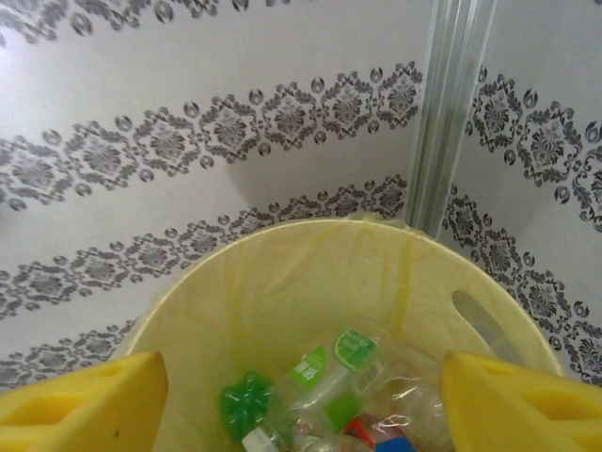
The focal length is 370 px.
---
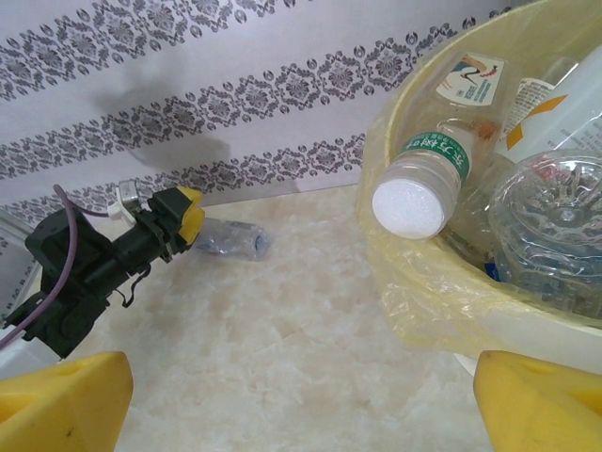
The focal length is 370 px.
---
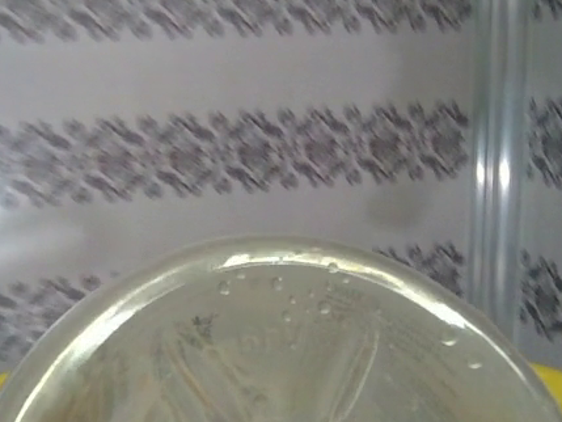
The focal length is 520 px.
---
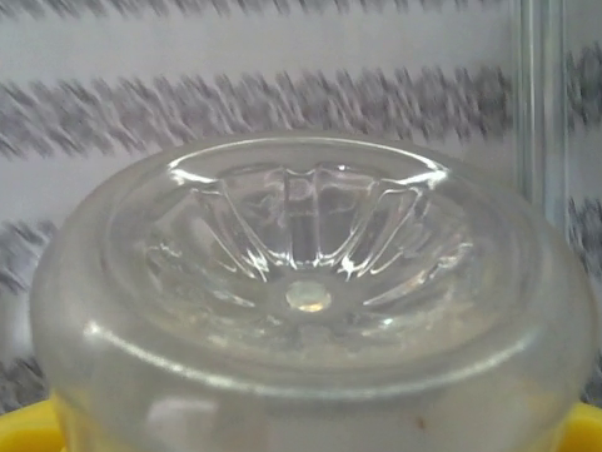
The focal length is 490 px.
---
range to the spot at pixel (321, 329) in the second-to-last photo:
3 inches
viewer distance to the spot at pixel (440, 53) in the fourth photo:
20 inches
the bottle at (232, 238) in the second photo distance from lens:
24 inches
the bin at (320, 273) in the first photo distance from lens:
13 inches
